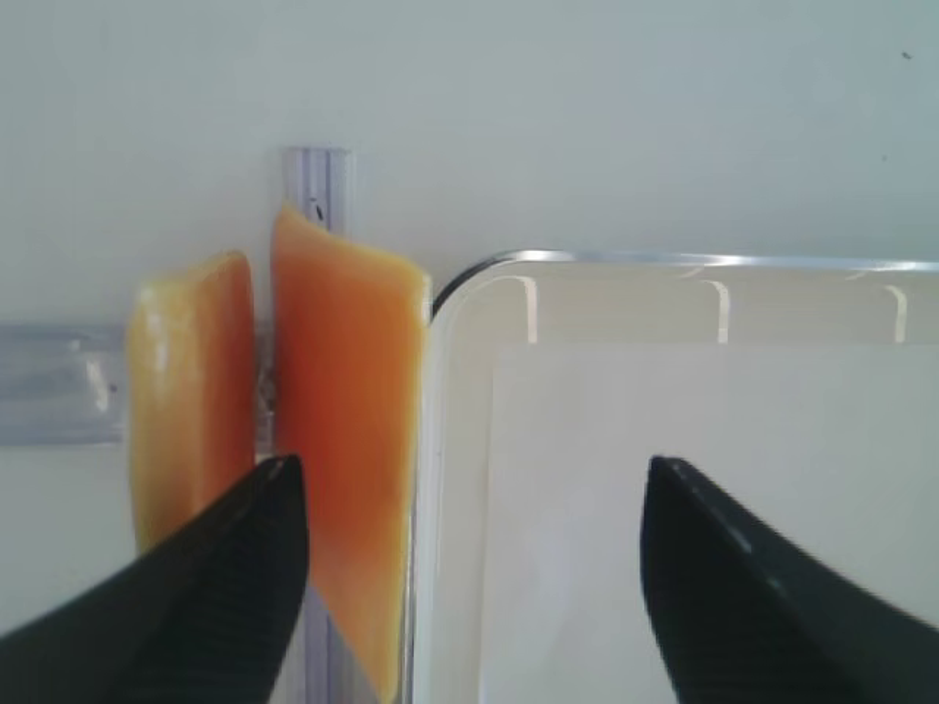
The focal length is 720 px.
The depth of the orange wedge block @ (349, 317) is 14.4 centimetres.
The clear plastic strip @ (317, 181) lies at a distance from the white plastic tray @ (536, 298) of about 7.3 centimetres.
